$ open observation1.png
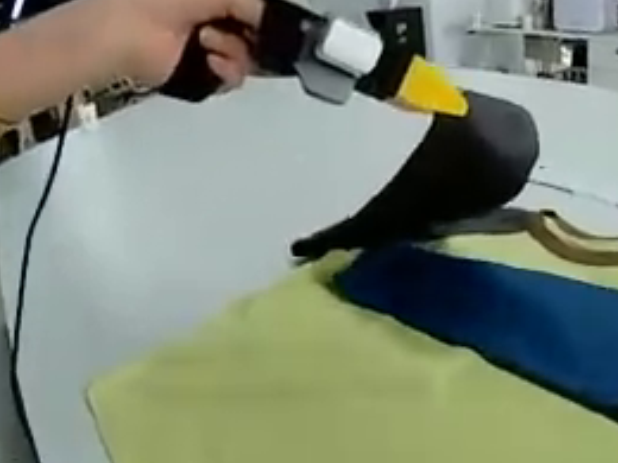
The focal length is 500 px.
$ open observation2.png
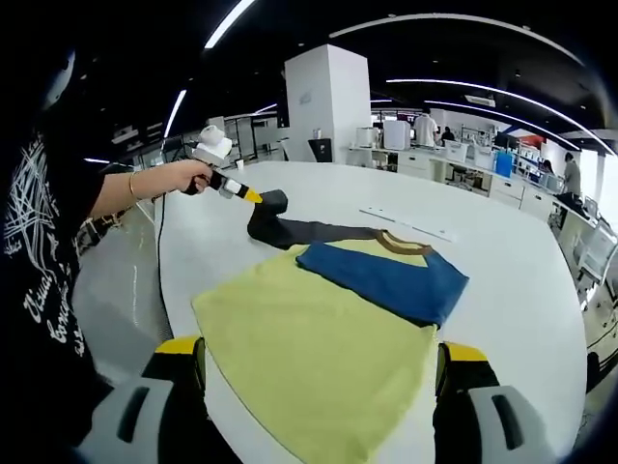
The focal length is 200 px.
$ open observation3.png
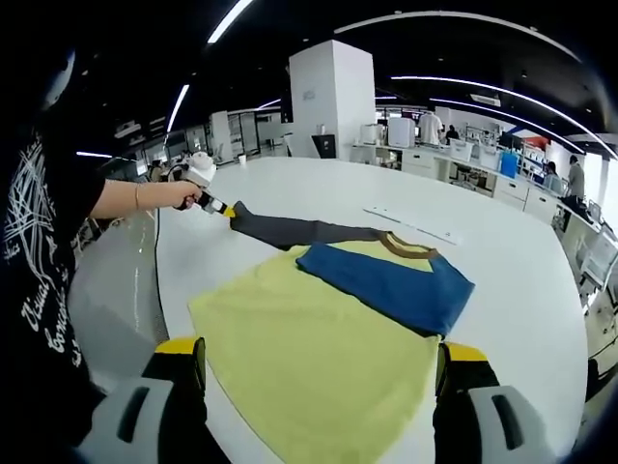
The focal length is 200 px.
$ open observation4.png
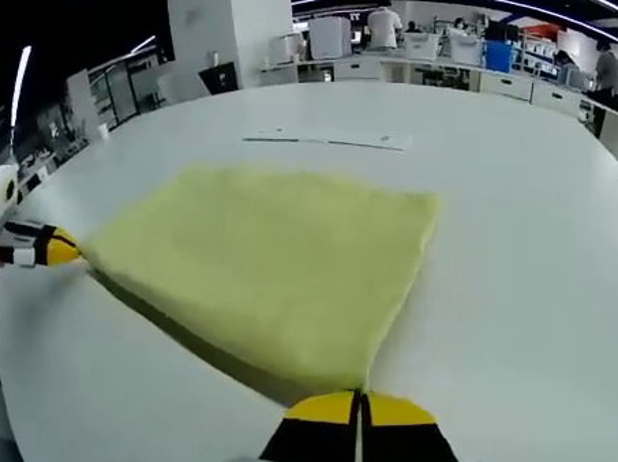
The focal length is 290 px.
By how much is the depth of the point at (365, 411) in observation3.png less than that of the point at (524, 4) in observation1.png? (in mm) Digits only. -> 2150
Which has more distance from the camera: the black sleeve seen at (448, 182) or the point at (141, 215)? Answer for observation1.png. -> point at (141, 215)
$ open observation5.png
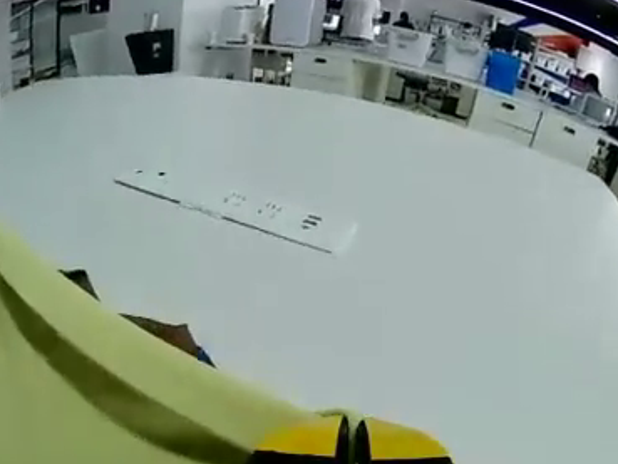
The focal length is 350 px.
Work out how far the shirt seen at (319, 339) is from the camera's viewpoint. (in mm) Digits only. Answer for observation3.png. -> 250
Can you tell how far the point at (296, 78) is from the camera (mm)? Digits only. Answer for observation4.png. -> 2895
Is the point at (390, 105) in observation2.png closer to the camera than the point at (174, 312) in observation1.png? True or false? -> false
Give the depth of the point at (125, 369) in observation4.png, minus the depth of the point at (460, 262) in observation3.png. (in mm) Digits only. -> -190
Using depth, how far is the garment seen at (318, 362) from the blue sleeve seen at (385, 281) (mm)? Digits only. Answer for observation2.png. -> 175
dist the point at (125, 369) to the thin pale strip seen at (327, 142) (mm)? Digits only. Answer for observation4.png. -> 392
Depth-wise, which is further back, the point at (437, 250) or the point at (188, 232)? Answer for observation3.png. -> point at (188, 232)
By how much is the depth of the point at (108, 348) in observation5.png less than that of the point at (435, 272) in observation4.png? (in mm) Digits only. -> 56
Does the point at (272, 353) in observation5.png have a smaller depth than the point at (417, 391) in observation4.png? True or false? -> false
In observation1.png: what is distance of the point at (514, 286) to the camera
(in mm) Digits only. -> 360
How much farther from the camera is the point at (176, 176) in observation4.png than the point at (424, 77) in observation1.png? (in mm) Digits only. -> 152
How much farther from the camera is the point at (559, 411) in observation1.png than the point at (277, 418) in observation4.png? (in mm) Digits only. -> 118
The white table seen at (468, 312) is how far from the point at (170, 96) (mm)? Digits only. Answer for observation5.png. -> 785
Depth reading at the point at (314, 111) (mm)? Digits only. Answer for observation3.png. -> 2580
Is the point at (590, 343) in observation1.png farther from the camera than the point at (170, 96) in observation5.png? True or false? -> false
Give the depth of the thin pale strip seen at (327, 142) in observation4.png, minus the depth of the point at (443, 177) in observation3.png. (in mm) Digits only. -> -1884
